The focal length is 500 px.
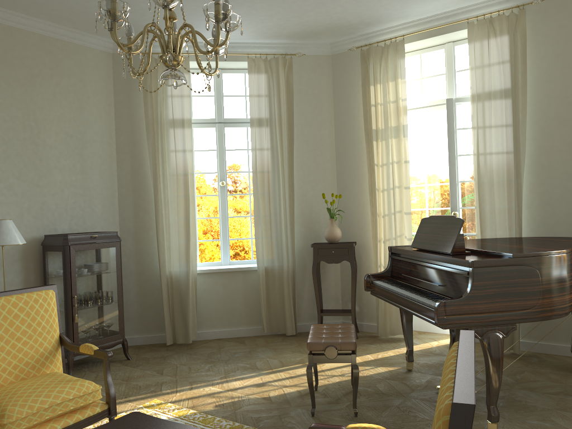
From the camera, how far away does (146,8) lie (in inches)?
195

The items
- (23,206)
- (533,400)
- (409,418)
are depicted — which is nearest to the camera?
(409,418)

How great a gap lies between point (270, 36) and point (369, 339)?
374cm

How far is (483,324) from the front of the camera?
3.20 meters

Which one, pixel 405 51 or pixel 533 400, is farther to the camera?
pixel 405 51

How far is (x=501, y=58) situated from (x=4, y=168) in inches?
199

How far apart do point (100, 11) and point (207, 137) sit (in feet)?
14.2

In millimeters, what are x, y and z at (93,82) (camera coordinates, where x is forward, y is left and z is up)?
(5690, 2211, 1511)

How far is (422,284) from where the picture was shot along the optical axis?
3.91 meters

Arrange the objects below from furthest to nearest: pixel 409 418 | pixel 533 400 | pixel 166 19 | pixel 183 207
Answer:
pixel 183 207
pixel 533 400
pixel 409 418
pixel 166 19

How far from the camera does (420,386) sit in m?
4.18

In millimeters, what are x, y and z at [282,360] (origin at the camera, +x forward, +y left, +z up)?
(5065, 37, -1494)

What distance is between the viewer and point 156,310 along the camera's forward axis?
5.97m

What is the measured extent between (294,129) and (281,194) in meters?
0.87

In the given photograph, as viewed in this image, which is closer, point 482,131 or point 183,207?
point 482,131

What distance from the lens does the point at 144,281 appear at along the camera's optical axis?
5.95 meters

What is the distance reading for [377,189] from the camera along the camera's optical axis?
5773 millimetres

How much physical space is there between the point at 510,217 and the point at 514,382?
1.63m

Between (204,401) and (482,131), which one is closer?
(204,401)

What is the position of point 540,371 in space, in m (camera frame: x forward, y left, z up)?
(4.43, -2.27, -1.40)

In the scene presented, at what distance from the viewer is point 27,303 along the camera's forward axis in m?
3.14

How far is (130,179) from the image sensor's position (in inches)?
233

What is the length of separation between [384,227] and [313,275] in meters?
1.01
